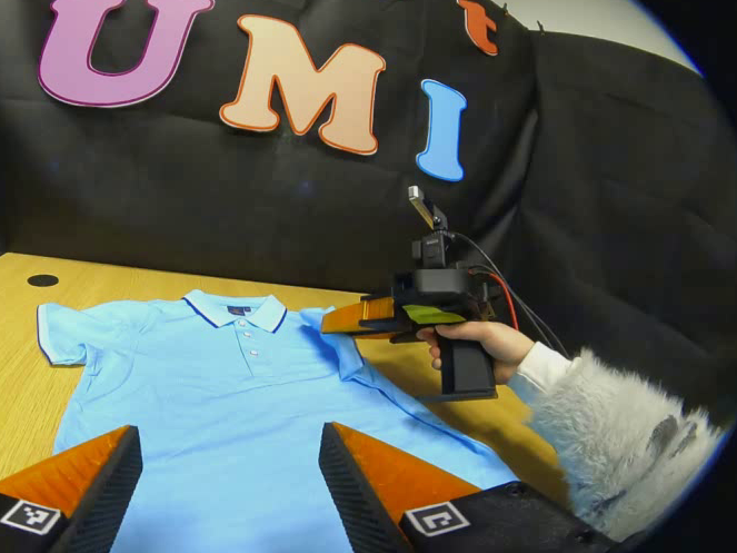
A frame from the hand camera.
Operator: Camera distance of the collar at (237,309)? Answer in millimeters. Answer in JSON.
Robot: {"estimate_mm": 489}
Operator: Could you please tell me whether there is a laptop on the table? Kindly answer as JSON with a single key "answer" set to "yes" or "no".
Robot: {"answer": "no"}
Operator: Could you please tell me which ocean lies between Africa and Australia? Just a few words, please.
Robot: The Indian Ocean
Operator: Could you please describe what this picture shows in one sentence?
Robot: A light blue polo shirt lies on a wooden table in front of a black backdrop with colourful letters, while a hand holding a black and orange gripper grasps one of its sleeves.
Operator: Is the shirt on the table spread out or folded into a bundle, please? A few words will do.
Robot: Mostly spread out
